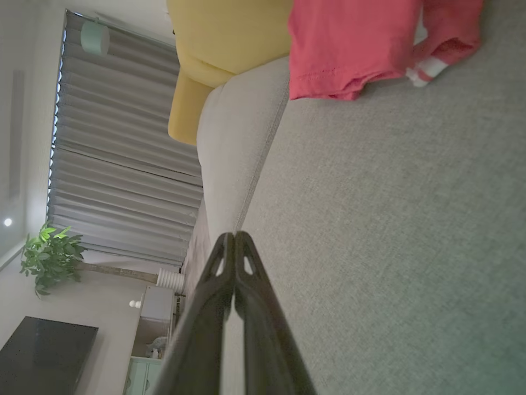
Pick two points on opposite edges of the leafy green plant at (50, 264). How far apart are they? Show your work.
True size ≈ 77.6 cm
Edges: (44, 295), (57, 229)
Apparent size = √((57 - 44)² + (295 - 229)²) = 67 px
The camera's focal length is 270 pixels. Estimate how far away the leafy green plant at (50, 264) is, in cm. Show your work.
Distance from the camera = focal length × true size / apparent size = 270 × 77.6 / 67 = 312.7 cm
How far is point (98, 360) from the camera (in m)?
2.555
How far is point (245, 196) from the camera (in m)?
0.608
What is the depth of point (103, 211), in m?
3.864
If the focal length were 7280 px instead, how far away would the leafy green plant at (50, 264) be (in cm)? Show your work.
Distance from the camera = focal length × true size / apparent size = 7280 × 77.6 / 67 = 8431.8 cm
